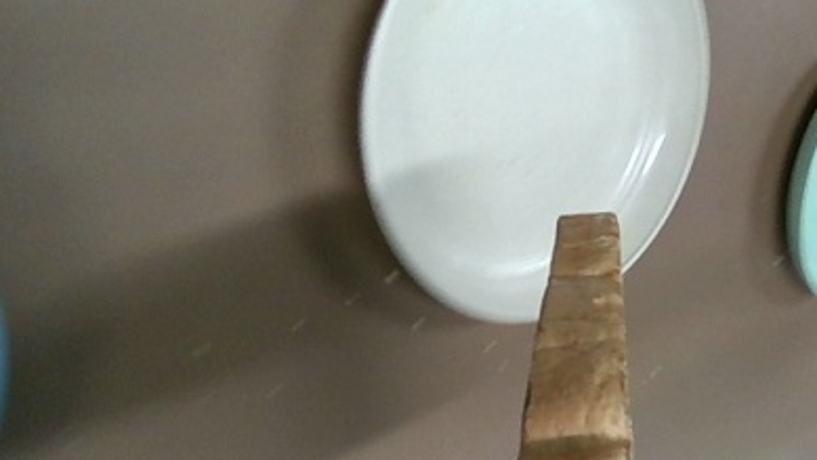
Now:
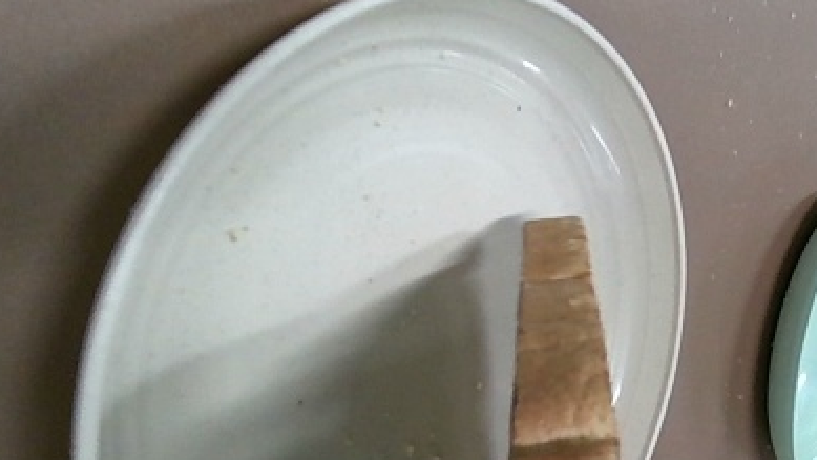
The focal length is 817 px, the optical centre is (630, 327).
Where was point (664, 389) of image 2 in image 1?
[688, 163]
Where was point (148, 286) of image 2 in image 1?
[390, 27]
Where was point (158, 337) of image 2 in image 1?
[392, 57]
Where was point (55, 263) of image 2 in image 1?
[347, 13]
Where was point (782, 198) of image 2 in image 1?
[811, 47]
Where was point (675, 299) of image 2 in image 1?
[699, 99]
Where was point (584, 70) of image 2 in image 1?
out of view
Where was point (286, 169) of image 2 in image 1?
out of view
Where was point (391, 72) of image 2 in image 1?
out of view
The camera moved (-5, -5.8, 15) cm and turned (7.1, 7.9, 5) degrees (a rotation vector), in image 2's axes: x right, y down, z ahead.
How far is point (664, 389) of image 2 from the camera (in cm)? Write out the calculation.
In image 1: (688, 163)
Lens distortion: small
Corrected for the turn = (688, 163) rotated by (-7.1, -7.9, -5) degrees = (565, 267)
Shift in y = 267 - 389 = -122 px
Pixels from centre = 267 - 327 = -60 px
Depth = (focal length × move down - pixels from centre × move ahead) / shift = (817 × (-5.8) - (-60) × 15) / (-122) = (-4738.6 - (-900)) / (-122) = -3838.6 / (-122) = 31.5 cm
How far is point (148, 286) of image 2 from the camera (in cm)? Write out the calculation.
In image 1: (390, 27)
Lens distortion: small
Corrected for the turn = (390, 27) rotated by (-7.1, -7.9, -5) degrees = (251, 152)
Shift in y = 152 - 286 = -134 px
Pixels from centre = 152 - 327 = -175 px
Depth = (focal length × move down - pixels from centre × move ahead) / shift = (817 × (-5.8) - (-175) × 15) / (-134) = (-4738.6 - (-2625)) / (-134) = -2113.6 / (-134) = 15.8 cm
